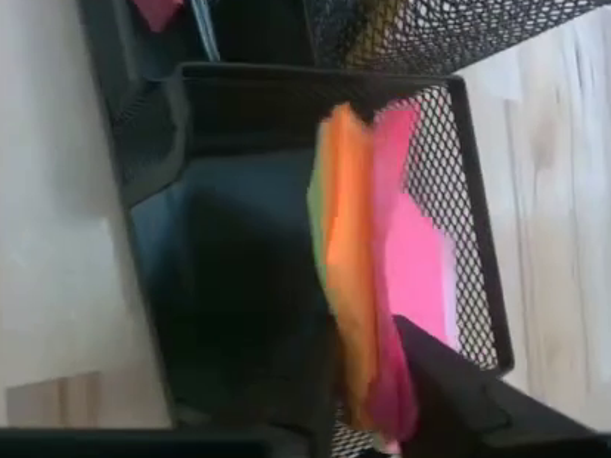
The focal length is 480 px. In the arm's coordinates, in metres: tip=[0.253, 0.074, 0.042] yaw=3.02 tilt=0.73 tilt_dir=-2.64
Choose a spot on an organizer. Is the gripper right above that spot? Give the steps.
Organizer: pixel (470, 203)
Spot straight below the gripper: (240, 313)
Offset right in the picture ≈ 0.062 m
Offset up in the picture ≈ 0.037 m
Picture right, in the arm's axes = (cos(yaw), sin(yaw)) = (cos(3.02), sin(3.02)) = (-0.993, 0.121)
Picture up, in the arm's axes = (-sin(yaw), cos(yaw)) = (-0.121, -0.993)
Move = offset right · picture right + offset up · picture up = 0.062 · (-0.993, 0.121) + 0.037 · (-0.121, -0.993) = (-0.066, -0.029) m
New position = tip + move = (0.253, 0.074) + (-0.066, -0.029) = (0.187, 0.045) m
Length of the move = √((-0.066)² + (-0.029)²) = 0.072 m
Lined up (within 0.02 m)? 0.072 ≥ 0.02, so no
